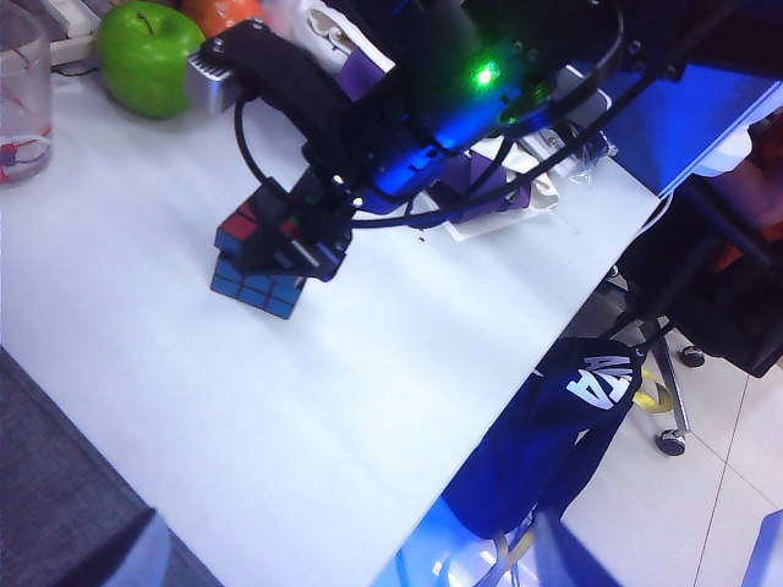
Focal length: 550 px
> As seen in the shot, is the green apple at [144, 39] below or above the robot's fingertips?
Above.
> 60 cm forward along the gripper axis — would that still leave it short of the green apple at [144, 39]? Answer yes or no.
No.
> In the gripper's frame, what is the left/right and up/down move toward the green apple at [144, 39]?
17.7 cm to the left and 4.6 cm up.
